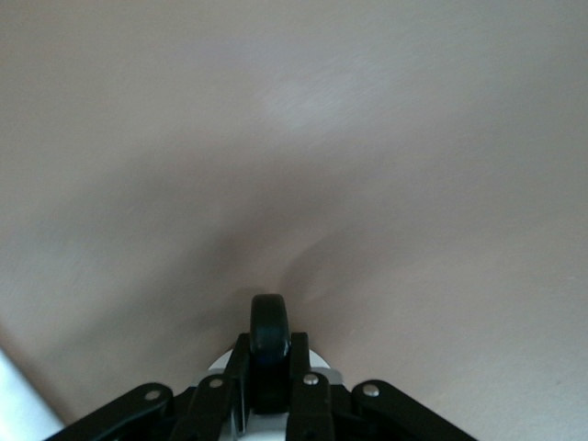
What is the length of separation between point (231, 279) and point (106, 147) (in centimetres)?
9.8

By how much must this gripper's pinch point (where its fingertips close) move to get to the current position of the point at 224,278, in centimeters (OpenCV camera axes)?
(-3.0, -2.7, 4.1)

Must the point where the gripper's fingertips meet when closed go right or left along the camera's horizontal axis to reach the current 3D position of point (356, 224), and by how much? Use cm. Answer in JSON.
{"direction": "right", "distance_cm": 4.5}

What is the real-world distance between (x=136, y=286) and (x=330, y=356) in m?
0.122

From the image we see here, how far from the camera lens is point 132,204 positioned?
194 millimetres

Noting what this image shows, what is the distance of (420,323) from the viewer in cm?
21.6

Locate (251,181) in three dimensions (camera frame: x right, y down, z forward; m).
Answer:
(-0.025, -0.022, 0.194)

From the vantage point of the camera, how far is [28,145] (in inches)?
7.28

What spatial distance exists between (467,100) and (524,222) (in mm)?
79

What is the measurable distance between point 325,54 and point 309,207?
8.0cm

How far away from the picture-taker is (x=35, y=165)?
0.187 m

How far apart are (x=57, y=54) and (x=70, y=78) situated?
12 millimetres

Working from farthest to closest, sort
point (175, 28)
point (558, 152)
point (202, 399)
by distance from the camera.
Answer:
point (558, 152), point (175, 28), point (202, 399)

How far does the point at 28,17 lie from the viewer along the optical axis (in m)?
0.173

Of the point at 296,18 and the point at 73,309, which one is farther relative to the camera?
the point at 73,309

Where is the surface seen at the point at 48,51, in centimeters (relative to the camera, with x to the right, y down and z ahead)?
(-12.4, -8.5, 17.6)

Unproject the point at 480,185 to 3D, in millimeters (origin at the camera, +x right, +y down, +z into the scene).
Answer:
(105, -21, 200)

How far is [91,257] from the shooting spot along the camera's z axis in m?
0.199

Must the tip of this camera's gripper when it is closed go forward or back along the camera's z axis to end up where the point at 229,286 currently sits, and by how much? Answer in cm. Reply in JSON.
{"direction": "forward", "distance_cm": 4.2}

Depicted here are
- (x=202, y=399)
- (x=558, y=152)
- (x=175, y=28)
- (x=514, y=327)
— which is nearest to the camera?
(x=202, y=399)

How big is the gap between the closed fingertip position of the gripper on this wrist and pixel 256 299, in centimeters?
2.5

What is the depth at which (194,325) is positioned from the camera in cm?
21.0

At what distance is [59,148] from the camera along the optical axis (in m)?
0.186

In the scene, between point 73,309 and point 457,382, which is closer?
point 73,309

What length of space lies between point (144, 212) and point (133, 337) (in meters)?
0.076

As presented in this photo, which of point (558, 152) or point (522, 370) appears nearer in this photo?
point (558, 152)

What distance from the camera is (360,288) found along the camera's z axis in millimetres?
210
